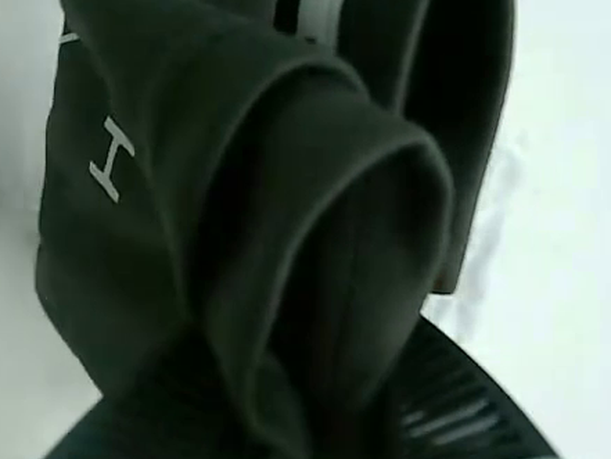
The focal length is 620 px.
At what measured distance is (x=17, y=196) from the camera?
11.07 inches

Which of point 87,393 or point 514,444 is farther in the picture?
point 87,393

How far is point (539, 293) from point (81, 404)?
254 millimetres

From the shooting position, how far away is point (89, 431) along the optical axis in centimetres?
8.9

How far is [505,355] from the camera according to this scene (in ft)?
1.175

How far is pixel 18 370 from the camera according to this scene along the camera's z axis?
0.924 ft

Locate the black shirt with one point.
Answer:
(266, 198)

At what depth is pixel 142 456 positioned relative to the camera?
8.6cm

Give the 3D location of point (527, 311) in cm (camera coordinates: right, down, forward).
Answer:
(13.1, 4.8, 36.3)

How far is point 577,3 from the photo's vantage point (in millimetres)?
372

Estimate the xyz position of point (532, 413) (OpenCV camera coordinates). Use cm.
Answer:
(13.4, 10.9, 36.4)

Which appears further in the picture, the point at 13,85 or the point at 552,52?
the point at 552,52

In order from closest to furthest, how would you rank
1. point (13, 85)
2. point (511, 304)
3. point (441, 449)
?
point (441, 449) → point (13, 85) → point (511, 304)

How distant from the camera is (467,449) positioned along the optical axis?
0.085 metres

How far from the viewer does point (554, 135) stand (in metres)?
0.368

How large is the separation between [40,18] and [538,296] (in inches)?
11.78

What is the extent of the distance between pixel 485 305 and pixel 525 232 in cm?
5.0

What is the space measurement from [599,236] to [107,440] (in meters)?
0.359
